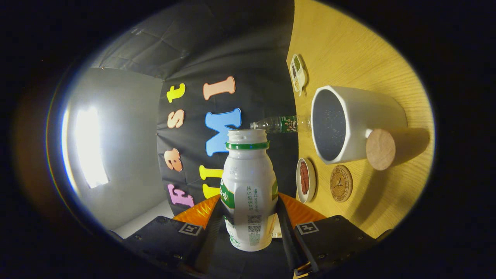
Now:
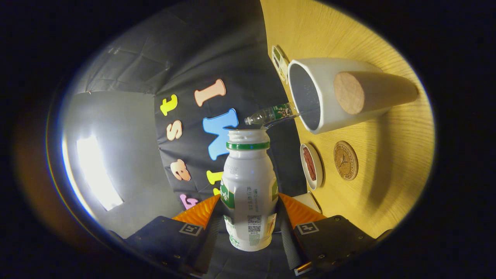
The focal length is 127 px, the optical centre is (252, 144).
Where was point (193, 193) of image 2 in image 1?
[182, 185]
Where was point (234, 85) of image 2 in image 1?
[244, 86]
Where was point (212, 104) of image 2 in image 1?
[218, 99]
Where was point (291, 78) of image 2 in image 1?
[316, 101]
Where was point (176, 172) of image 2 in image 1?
[169, 161]
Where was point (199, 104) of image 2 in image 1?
[206, 98]
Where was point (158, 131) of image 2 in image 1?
[159, 117]
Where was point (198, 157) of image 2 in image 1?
[194, 149]
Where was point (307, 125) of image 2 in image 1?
[319, 151]
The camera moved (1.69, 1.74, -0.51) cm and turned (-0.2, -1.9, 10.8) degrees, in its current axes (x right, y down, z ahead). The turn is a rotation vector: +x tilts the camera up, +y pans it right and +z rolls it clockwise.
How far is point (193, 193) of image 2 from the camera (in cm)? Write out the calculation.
Same point in image 1: (182, 185)
Lens distortion: too large to triangulate
Estimated depth ~ 86.7 cm
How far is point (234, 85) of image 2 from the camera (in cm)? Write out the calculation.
Same point in image 1: (244, 86)
Lens distortion: too large to triangulate
Estimated depth ~ 68.1 cm
